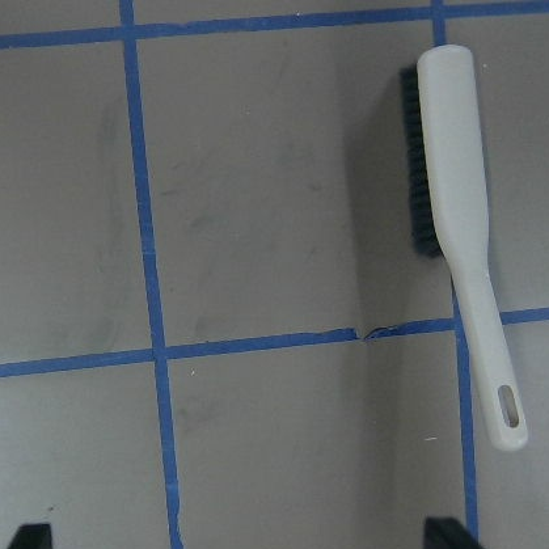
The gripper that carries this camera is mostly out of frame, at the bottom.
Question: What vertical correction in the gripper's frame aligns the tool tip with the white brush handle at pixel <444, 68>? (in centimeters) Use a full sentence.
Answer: In the tool frame, the vertical correction needed to align with the white brush handle at pixel <444, 68> is 20.5 cm up.

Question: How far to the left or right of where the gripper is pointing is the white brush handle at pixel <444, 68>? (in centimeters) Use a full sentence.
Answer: With respect to the gripper tips, the lateral displacement of the white brush handle at pixel <444, 68> is 16.5 cm to the right.

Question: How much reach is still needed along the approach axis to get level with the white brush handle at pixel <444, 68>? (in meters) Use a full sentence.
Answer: Moving straight along its axis, the tool tip reaches the level of the white brush handle at pixel <444, 68> after 0.280 m.

